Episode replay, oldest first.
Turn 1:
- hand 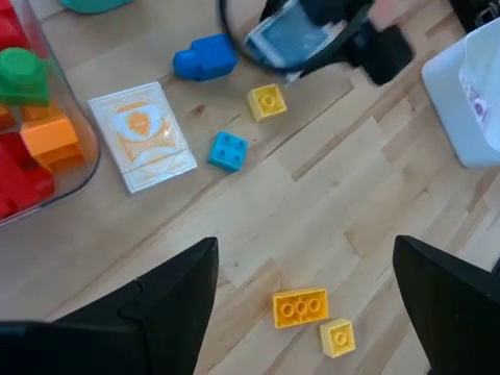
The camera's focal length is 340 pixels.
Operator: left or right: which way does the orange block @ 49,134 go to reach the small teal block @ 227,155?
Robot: right
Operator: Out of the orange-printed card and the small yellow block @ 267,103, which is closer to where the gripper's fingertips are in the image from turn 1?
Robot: the orange-printed card
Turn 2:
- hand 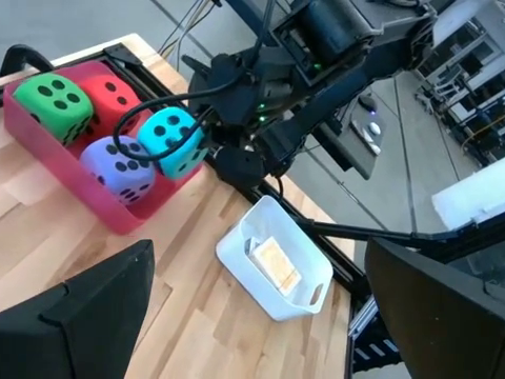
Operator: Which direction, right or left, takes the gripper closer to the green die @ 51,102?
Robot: left
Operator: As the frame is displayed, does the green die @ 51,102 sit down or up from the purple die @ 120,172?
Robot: up
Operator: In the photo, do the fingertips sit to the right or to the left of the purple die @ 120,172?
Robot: right
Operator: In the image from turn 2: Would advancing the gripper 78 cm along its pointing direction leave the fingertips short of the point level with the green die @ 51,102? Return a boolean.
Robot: false
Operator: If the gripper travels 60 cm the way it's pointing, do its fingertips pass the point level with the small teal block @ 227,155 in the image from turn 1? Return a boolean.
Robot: true
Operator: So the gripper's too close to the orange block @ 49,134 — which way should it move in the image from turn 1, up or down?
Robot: down
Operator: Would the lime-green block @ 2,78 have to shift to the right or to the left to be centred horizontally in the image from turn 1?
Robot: right
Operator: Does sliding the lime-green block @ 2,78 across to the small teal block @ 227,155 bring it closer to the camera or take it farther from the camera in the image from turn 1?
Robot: farther
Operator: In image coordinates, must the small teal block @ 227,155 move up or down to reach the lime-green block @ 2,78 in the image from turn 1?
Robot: up
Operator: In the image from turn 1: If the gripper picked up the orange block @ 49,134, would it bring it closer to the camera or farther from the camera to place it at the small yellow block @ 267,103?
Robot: farther
